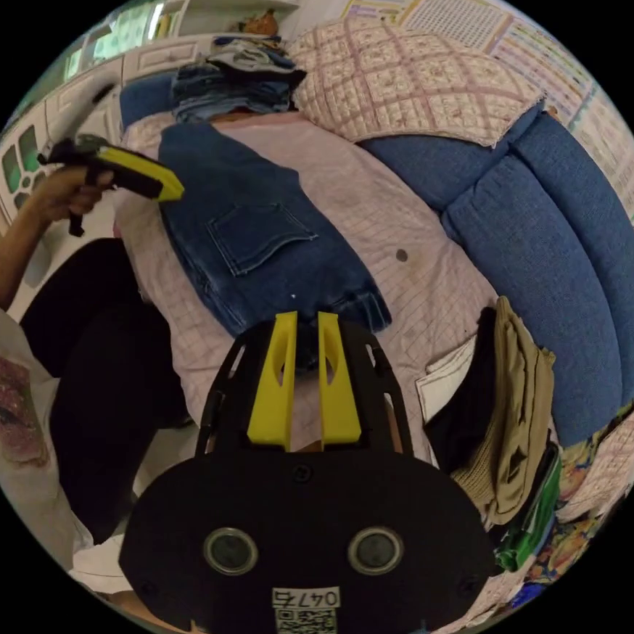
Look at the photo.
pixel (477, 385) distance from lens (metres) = 0.389
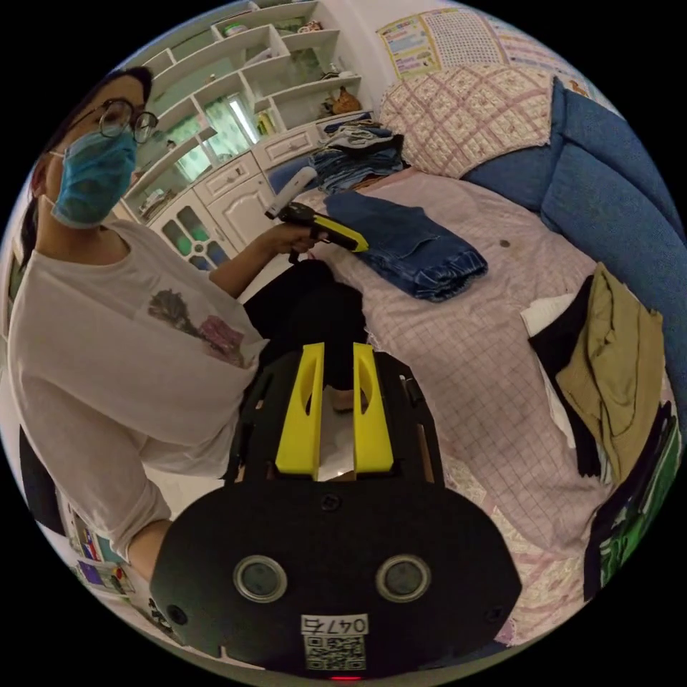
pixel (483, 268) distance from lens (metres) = 0.489
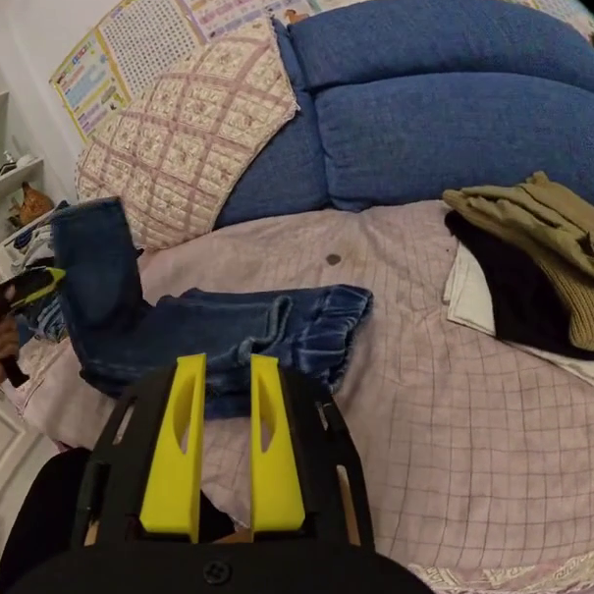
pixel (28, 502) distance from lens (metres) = 0.271
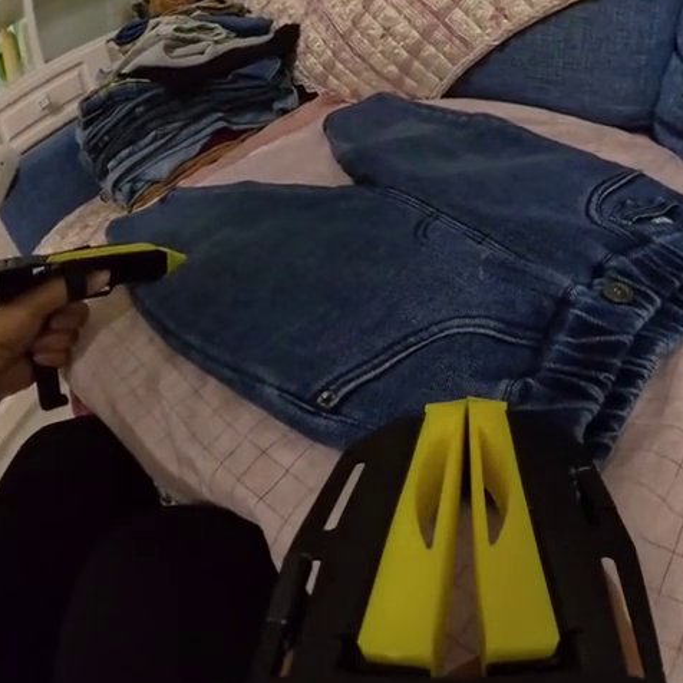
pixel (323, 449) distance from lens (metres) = 0.333
